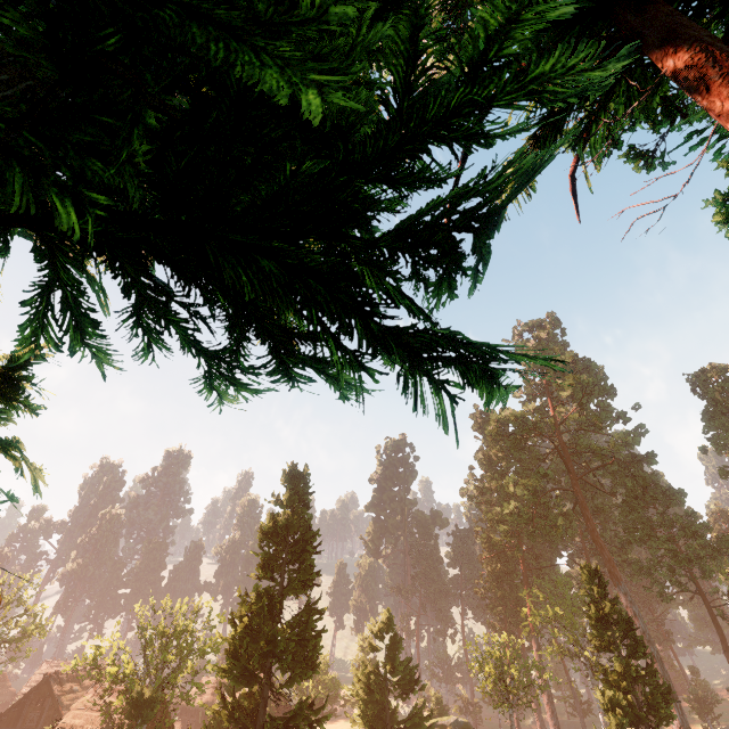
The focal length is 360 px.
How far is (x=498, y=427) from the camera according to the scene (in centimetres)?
5422

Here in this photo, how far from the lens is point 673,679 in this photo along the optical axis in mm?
60031

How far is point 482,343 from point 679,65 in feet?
17.5

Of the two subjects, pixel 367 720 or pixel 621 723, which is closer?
pixel 621 723

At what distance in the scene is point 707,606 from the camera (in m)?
39.5

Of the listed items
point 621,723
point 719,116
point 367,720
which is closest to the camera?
point 719,116

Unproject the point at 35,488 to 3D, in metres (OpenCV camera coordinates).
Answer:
(-3.46, 1.30, 3.84)

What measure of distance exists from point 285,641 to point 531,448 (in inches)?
1823

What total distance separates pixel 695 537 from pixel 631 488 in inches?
310

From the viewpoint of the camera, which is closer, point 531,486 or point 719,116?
point 719,116

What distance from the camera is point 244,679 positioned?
23.1m

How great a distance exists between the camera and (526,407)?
2199 inches

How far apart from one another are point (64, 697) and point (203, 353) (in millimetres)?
59715

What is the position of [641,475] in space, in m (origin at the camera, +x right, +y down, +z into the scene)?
(34.55, 13.83, 45.41)

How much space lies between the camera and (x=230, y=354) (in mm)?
2543

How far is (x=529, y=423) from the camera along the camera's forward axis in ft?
170

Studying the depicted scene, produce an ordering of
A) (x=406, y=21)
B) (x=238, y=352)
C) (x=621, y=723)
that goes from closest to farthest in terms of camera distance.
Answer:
(x=406, y=21) < (x=238, y=352) < (x=621, y=723)

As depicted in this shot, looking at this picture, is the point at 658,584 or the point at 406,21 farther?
the point at 658,584

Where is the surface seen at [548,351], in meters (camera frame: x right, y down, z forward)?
(30.22, -2.15, 59.88)

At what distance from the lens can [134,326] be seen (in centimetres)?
226

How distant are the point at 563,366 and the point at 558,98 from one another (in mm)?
57204

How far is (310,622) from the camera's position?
955 inches

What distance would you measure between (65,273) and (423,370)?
7.70 feet
